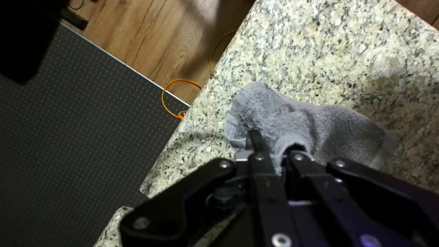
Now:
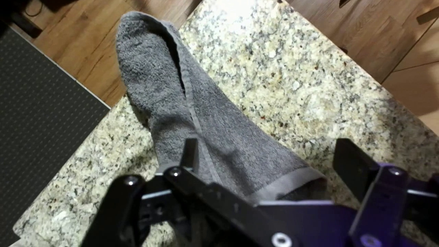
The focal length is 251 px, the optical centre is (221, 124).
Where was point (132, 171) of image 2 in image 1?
[225, 139]
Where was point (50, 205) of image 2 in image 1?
[165, 171]
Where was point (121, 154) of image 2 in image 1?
[214, 126]
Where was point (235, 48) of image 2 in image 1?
[303, 22]
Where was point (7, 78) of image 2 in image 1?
[67, 70]
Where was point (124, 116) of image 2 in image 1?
[213, 94]
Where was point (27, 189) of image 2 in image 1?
[102, 165]
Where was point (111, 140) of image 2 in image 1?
[205, 115]
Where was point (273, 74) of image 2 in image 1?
[339, 40]
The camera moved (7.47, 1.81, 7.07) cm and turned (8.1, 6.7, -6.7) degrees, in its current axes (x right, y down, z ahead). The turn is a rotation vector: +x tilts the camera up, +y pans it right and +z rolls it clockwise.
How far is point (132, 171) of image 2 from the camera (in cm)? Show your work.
Match in image 1: (225, 139)
Lens distortion: small
With the camera's turn undone = (225, 139) rotated by (-8.1, -6.7, 6.7) degrees = (191, 174)
Disparity in x = 191 - 132 = 59 px
Pixels from centre = 191 - 221 = -30 px
Depth = (focal length × move right - pixels from centre × move ahead) / disparity = (251 × 7.47 - (-30) × 7.07) / 59 = (1874.97 - (-212.1)) / 59 = 2087.07 / 59 = 35.4 cm
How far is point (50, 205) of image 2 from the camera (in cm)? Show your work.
Match in image 1: (165, 171)
Lens distortion: small
With the camera's turn undone = (165, 171) rotated by (-8.1, -6.7, 6.7) degrees = (123, 202)
Disparity in x = 123 - 50 = 73 px
Pixels from centre = 123 - 221 = -98 px
Depth = (focal length × move right - pixels from centre × move ahead) / disparity = (251 × 7.47 - (-98) × 7.07) / 73 = (1874.97 - (-692.86)) / 73 = 2567.83 / 73 = 35.2 cm
